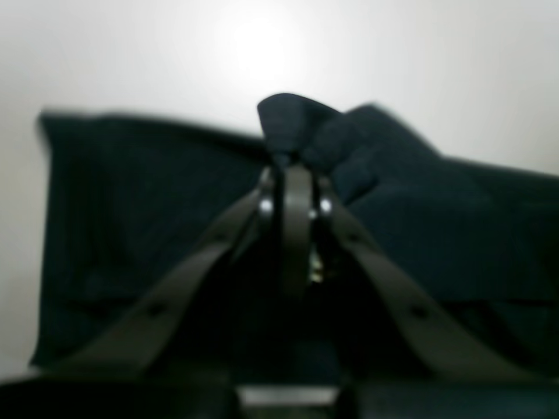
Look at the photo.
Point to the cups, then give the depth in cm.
No cups visible
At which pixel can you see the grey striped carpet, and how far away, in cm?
Not in frame
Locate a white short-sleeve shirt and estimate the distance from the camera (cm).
Not in frame
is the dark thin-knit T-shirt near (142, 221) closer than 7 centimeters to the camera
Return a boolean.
False
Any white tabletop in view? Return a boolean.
True
